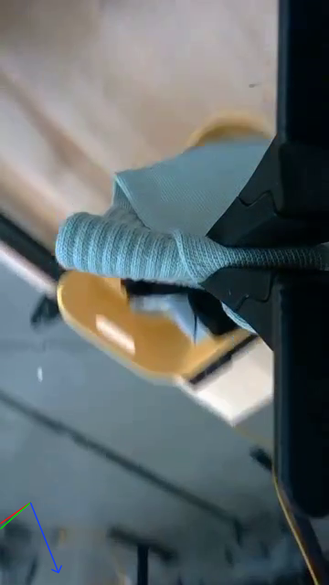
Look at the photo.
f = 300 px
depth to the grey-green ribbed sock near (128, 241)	8.6 cm
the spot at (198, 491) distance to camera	204.8 cm
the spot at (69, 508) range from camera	211.2 cm
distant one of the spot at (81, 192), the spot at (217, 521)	The spot at (217, 521)
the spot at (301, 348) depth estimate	3.5 cm
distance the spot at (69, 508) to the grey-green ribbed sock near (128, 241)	266.6 cm
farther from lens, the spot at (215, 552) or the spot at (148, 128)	The spot at (215, 552)
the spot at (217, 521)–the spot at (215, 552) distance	50.8 cm
